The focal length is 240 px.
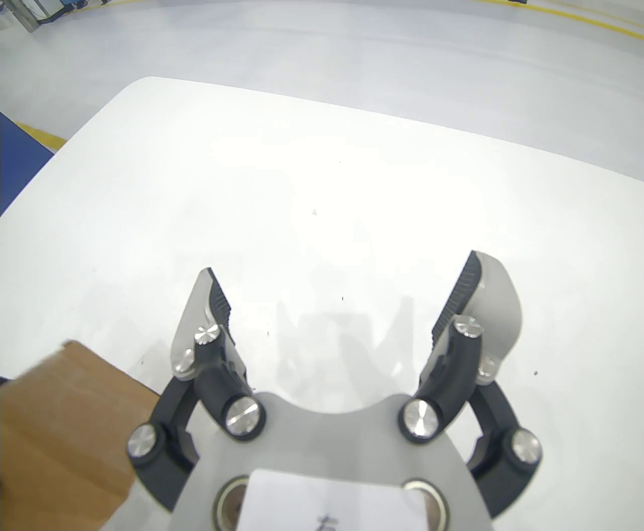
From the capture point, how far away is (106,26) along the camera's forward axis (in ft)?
8.566

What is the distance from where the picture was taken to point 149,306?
248mm

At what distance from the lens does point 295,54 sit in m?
1.686

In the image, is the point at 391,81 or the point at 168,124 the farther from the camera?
the point at 391,81

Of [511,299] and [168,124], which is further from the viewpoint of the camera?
[168,124]

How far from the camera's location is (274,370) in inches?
8.30

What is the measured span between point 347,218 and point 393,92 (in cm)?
146.9

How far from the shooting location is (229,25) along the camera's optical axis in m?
2.055

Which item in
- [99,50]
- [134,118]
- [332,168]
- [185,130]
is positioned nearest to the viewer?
[332,168]

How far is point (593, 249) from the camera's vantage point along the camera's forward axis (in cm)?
22.7

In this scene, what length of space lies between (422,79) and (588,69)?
103.0cm

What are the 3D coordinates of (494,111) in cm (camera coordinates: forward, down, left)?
(123.1, -74.7, -85.1)

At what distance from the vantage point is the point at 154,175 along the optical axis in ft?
1.095

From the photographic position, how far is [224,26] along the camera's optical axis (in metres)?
2.066

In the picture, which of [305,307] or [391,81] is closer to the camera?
[305,307]

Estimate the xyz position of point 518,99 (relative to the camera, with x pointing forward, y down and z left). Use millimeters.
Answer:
(1253, -837, -1008)

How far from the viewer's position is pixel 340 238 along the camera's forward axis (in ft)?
0.854

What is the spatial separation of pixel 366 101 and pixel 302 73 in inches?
21.74

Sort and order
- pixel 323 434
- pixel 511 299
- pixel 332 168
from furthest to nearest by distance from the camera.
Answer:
pixel 332 168 > pixel 511 299 > pixel 323 434

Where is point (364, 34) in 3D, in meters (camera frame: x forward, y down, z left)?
(1.702, -1.614, -0.236)

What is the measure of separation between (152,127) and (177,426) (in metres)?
0.485

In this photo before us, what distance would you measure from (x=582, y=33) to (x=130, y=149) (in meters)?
2.758

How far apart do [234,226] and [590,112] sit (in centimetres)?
186.7
